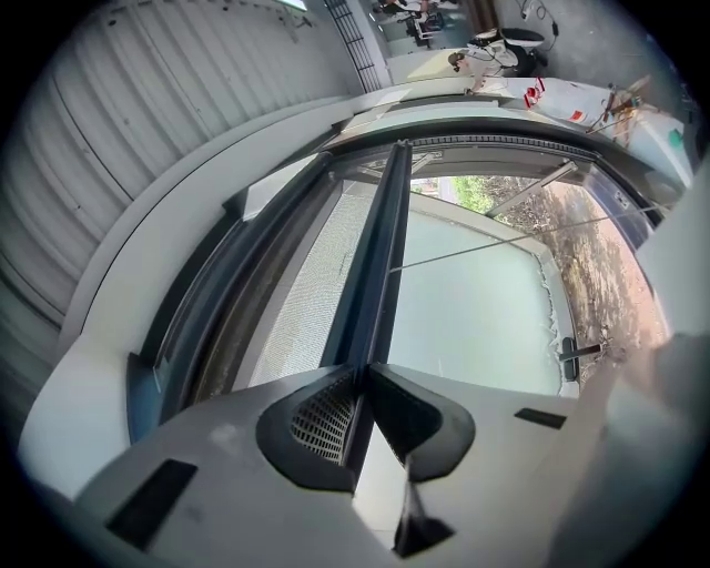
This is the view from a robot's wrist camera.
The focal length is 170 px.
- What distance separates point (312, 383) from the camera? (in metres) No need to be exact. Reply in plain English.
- From the lens, point (312, 383) is about 0.07 m away.
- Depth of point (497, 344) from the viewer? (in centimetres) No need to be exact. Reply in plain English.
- The camera is separated from point (497, 344) by 29 cm.
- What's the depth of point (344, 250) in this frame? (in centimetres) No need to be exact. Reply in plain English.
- The z-distance from the camera to point (344, 250) is 39 cm.
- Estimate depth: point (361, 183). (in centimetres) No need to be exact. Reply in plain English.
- The z-distance from the camera to point (361, 183) is 46 cm.
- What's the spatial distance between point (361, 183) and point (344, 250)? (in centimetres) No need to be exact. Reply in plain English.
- A string stretched from point (361, 183) to point (344, 250) would measure 23 cm.
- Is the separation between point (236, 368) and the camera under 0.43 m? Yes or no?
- Yes
